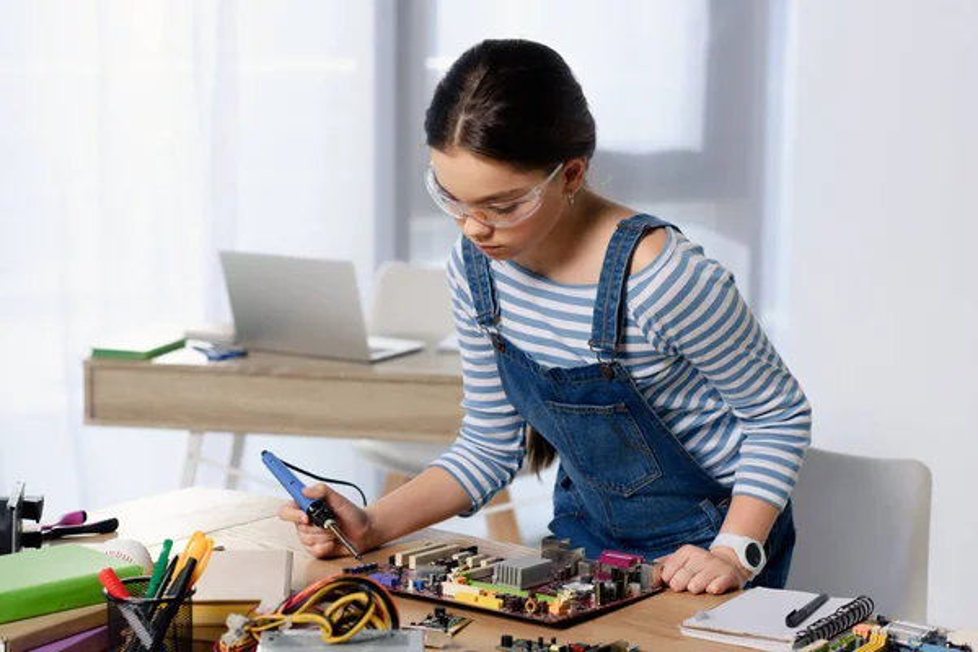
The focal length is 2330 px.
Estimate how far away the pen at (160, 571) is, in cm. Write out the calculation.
Opposite edges: (170, 538), (149, 598)
Real span across the line of sight ≈ 6.1 cm
Span in pixels = √((170 − 149)² + (598 − 538)²) = 64 px
Distance = focal length × real span ÷ span in pixels = 2330 × 6.1 ÷ 64 = 222.1 cm
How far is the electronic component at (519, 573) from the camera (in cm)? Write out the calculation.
Opposite edges: (493, 572), (554, 572)
Real span across the line of sight ≈ 6.3 cm
Span in pixels = 554 − 493 = 61 px
Distance = focal length × real span ÷ span in pixels = 2330 × 6.3 ÷ 61 = 240.6 cm
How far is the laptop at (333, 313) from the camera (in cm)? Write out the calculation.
Opposite edges: (233, 327), (423, 345)
Real span across the line of sight ≈ 32.3 cm
Span in pixels = √((423 − 233)² + (345 − 327)²) = 191 px
Distance = focal length × real span ÷ span in pixels = 2330 × 32.3 ÷ 191 = 394.0 cm
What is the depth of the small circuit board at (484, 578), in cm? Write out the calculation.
Opposite edges: (344, 568), (661, 588)
Real span across the line of sight ≈ 32.9 cm
Span in pixels = √((661 − 344)² + (588 − 568)²) = 318 px
Distance = focal length × real span ÷ span in pixels = 2330 × 32.9 ÷ 318 = 241.1 cm
